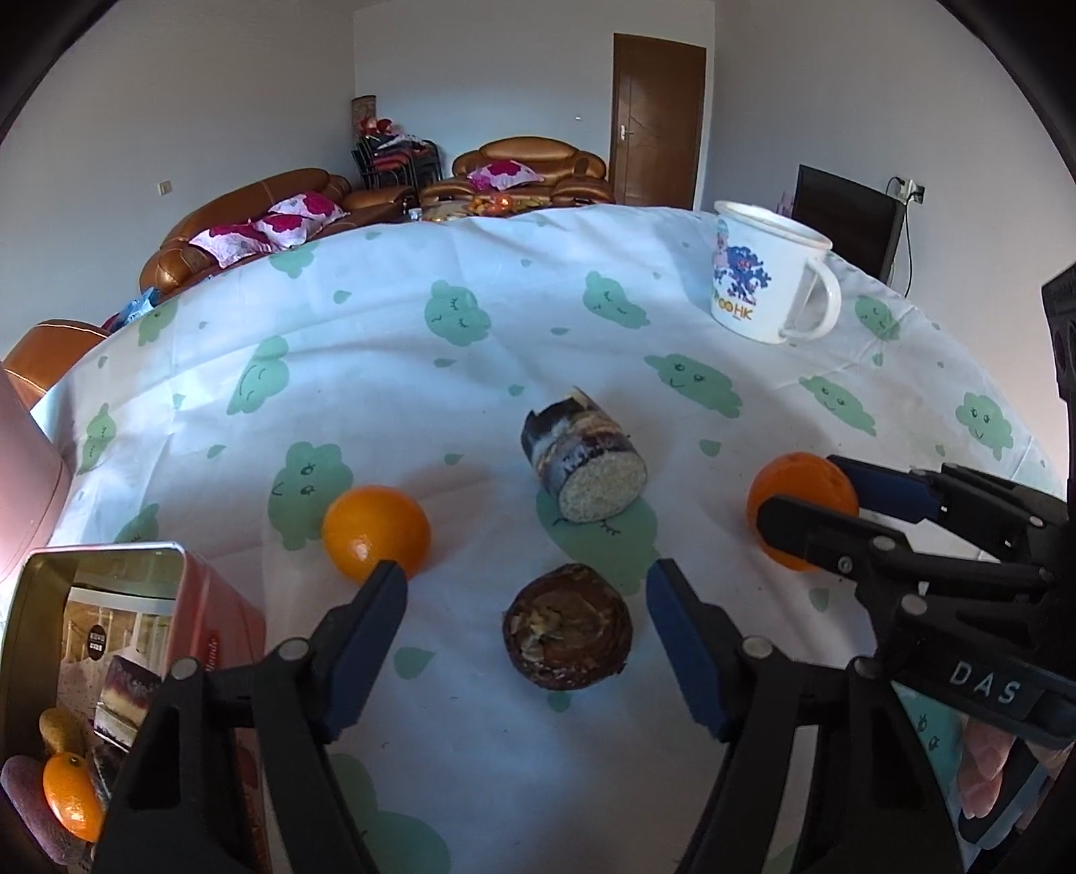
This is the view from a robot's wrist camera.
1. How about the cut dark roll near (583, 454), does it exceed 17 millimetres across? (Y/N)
Y
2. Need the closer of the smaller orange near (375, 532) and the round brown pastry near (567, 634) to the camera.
The round brown pastry
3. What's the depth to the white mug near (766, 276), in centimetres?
About 23.5 centimetres
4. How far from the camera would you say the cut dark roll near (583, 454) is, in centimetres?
About 14.1 centimetres
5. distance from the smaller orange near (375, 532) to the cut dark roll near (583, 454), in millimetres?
About 74 millimetres
